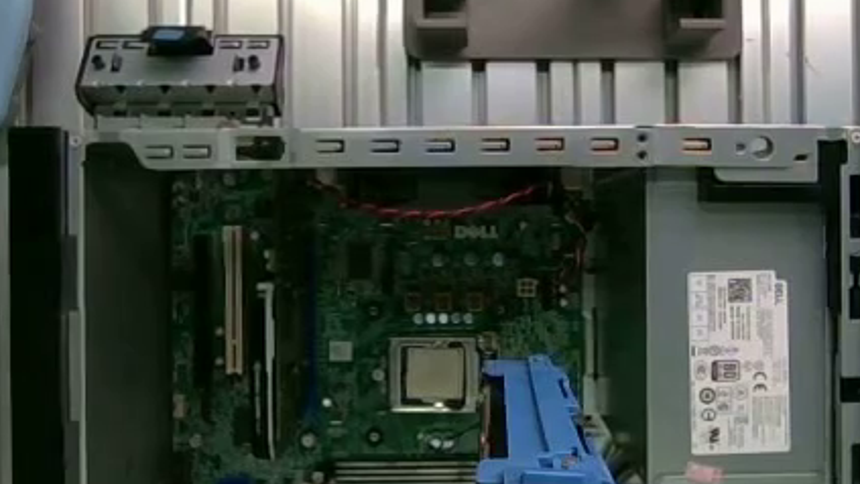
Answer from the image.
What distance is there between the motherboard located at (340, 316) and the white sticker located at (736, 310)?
roughly 236 mm
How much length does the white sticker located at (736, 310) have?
roughly 77 mm
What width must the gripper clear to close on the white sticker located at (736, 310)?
roughly 42 mm
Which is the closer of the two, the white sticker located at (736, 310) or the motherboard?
the white sticker
